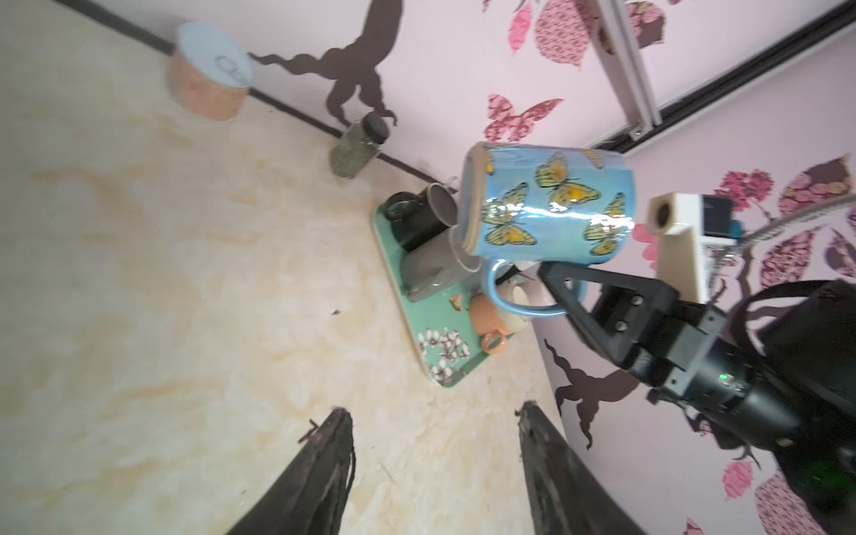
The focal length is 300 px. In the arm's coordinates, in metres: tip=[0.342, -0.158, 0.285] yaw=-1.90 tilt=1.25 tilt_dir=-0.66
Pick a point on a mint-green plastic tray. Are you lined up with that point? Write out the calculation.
Mint-green plastic tray: pixel (444, 337)
Where the gripper would land if it went straight down: (202, 473)
Gap right in the image ≈ 0.289 m
Gap up in the image ≈ 0.192 m
Image right, in the arm's axes = (cos(yaw), sin(yaw)) = (cos(-1.90), sin(-1.90)) = (-0.323, -0.946)
Image up, in the arm's axes = (-sin(yaw), cos(yaw)) = (0.946, -0.323)
Move = gap right × image right + gap up × image up = 0.289 × (-0.323, -0.946) + 0.192 × (0.946, -0.323) = (0.088, -0.335) m
New position = tip + move = (0.342, -0.158) + (0.088, -0.335) = (0.430, -0.493) m
Length of the move = √(0.088² + (-0.335)²) = 0.346 m
Lined up (within 0.02 m)? 0.346 ≥ 0.02, so no
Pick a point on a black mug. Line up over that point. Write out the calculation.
Black mug: pixel (423, 214)
Where the gripper would land if it went straight down: (202, 473)
Gap right in the image ≈ 0.161 m
Gap up in the image ≈ 0.323 m
Image right, in the arm's axes = (cos(yaw), sin(yaw)) = (cos(-1.90), sin(-1.90)) = (-0.323, -0.946)
Image up, in the arm's axes = (-sin(yaw), cos(yaw)) = (0.946, -0.323)
Move = gap right × image right + gap up × image up = 0.161 × (-0.323, -0.946) + 0.323 × (0.946, -0.323) = (0.254, -0.257) m
New position = tip + move = (0.342, -0.158) + (0.254, -0.257) = (0.596, -0.415) m
Length of the move = √(0.254² + (-0.257)²) = 0.361 m
Lined up before the move (within 0.02 m)? 0.361 ≥ 0.02, so no
